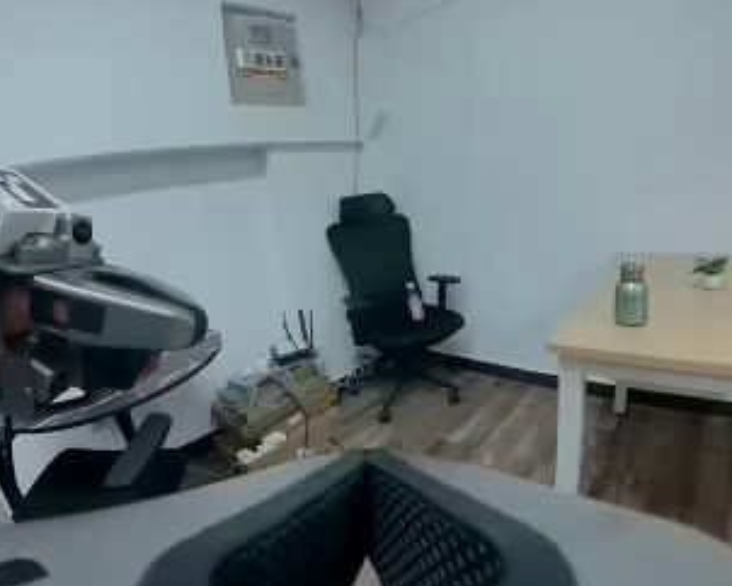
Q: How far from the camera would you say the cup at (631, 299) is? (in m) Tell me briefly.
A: I'd estimate 0.77m.
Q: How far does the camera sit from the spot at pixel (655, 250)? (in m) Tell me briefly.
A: It's about 1.46m away.
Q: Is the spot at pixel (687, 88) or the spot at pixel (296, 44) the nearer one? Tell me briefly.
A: It's the spot at pixel (687, 88).
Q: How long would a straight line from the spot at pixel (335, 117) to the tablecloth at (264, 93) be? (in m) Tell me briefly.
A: I can't spot any tablecloth.
